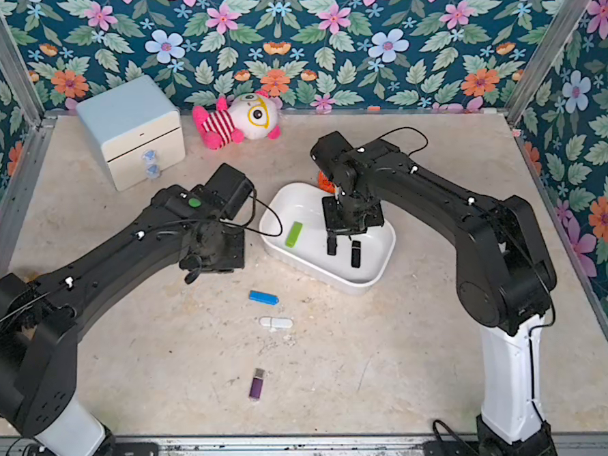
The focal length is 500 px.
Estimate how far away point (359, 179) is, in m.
0.726
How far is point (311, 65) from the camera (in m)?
1.163
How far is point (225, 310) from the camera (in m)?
0.919
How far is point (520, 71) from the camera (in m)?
1.178
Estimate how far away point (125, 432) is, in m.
0.795
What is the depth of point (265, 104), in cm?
114.3
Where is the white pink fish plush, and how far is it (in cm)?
(241, 118), 111.9 cm
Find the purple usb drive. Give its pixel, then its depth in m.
(255, 390), 0.828 m
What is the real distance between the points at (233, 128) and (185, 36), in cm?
22.8
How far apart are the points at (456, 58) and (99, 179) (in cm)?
85.9
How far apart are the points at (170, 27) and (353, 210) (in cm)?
57.2
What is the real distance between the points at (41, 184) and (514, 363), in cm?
93.7
